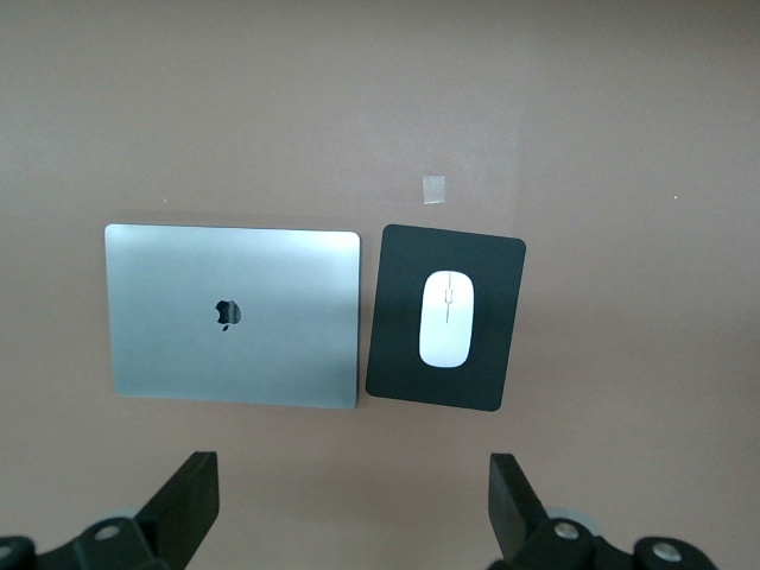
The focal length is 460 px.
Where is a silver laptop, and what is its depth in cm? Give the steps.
Pixel: (226, 314)
Endpoints: (109, 312), (357, 320)
Apparent size = sqrt((357 - 109)**2 + (320 - 312)**2) = 248 px
Physical size ~ 30.1 cm
Distance from the camera = focal length * physical size / apparent size = 460 * 30.1 / 248 = 55.8 cm
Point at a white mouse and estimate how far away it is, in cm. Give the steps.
Pixel: (449, 296)
Endpoints: (442, 367), (450, 270)
Apparent size = sqrt((450 - 442)**2 + (367 - 270)**2) = 97 px
Physical size ~ 11.5 cm
Distance from the camera = focal length * physical size / apparent size = 460 * 11.5 / 97 = 54.5 cm
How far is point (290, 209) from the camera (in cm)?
53.0
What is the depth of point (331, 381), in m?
0.546
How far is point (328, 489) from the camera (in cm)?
57.9
